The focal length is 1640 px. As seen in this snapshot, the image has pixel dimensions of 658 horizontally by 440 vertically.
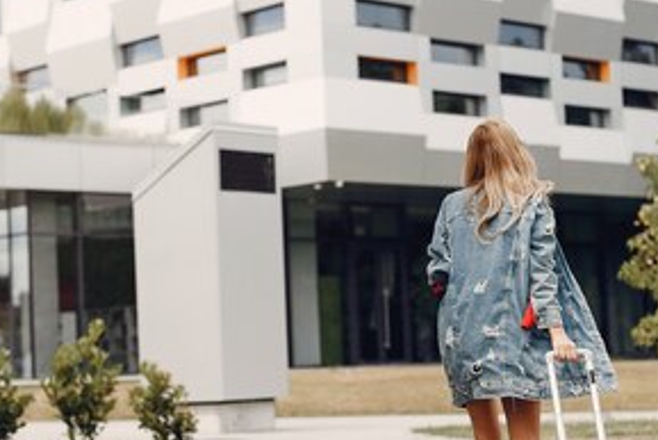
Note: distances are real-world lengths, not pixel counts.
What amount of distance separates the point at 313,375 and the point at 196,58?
10799 millimetres

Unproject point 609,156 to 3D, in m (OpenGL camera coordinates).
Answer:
(8.01, 1.82, -46.83)

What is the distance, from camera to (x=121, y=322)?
4238cm

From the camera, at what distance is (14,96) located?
39.0 meters

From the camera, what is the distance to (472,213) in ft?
25.2

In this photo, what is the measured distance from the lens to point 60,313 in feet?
139

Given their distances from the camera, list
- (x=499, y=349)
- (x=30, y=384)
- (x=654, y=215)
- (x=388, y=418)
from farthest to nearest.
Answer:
(x=30, y=384) > (x=388, y=418) > (x=654, y=215) > (x=499, y=349)

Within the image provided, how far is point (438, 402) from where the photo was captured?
30.4m

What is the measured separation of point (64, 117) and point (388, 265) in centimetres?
1090

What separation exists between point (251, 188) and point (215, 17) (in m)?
19.6

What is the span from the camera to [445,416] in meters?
27.5

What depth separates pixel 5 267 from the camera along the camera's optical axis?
1658 inches

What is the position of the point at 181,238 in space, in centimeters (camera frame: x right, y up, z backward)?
(-214, -26, -2367)

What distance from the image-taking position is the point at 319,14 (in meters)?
40.2

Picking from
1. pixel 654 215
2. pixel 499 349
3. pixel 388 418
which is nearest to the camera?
pixel 499 349

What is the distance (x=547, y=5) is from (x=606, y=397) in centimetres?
1869

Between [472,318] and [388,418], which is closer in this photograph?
[472,318]

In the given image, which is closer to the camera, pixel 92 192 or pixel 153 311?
pixel 153 311

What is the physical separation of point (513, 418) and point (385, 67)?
34.9 meters

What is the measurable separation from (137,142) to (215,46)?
12.8 feet

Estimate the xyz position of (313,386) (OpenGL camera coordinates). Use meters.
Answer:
(-0.33, -3.44, -33.82)

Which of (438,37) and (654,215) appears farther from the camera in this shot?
(438,37)

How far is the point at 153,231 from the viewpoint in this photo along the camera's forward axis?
24133mm
